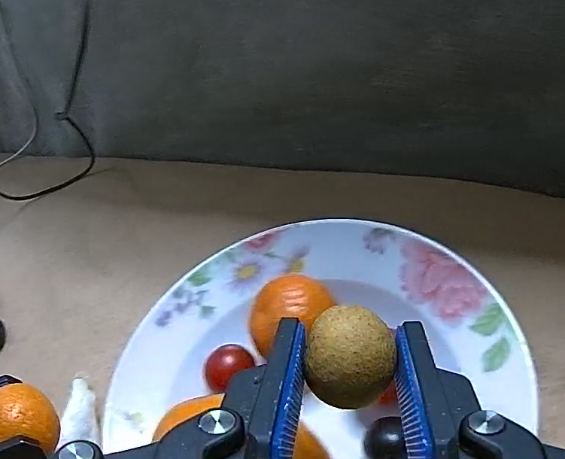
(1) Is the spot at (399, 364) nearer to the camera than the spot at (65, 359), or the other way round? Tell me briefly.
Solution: The spot at (399, 364) is closer to the camera.
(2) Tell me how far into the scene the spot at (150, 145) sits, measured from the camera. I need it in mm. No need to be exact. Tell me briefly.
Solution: Estimated at 350 millimetres.
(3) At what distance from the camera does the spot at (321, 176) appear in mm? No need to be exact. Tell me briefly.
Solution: I'd estimate 289 millimetres.
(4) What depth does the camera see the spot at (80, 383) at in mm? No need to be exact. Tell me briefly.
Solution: Depth: 230 millimetres.
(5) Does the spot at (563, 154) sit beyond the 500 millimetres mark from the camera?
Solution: No.
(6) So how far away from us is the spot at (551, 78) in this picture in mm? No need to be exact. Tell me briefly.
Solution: I'd say 172 millimetres.
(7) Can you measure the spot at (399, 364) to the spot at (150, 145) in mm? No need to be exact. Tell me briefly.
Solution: The distance is about 292 millimetres.
